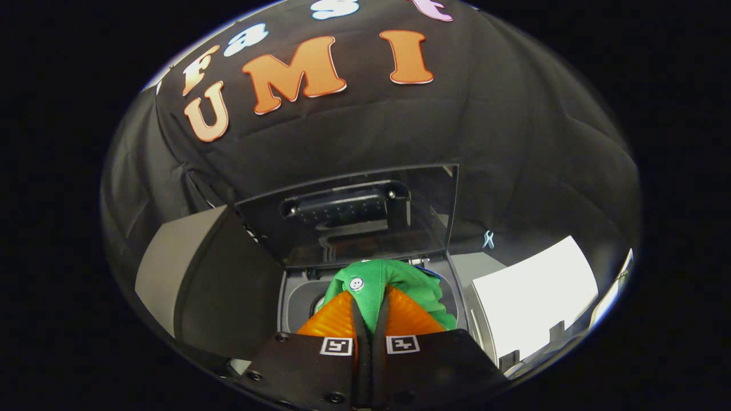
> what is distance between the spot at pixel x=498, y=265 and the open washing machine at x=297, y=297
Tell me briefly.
It comes to 1.287 meters.
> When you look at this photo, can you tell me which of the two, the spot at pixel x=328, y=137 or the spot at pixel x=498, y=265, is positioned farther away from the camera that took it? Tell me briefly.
My answer is the spot at pixel x=498, y=265.
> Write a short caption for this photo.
Gripper with orange fingers at a green cloth
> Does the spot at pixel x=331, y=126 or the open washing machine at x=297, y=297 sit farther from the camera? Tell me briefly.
The more distant is the spot at pixel x=331, y=126.
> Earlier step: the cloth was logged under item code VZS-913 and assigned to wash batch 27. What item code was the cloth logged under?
VZS-913
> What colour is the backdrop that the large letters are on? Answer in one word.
Black
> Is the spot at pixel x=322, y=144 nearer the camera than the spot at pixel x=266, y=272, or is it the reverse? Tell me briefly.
That's the spot at pixel x=266, y=272.
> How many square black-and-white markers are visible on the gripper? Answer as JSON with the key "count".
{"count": 2}
